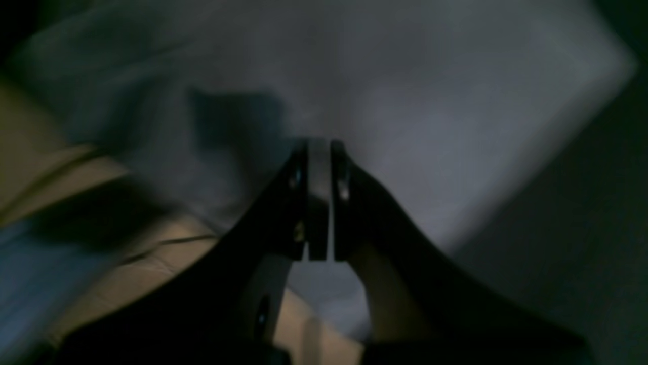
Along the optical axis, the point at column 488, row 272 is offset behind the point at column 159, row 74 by 38 mm.
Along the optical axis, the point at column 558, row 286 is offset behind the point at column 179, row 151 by 26 mm.
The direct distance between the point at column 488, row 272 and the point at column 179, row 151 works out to 215 mm.
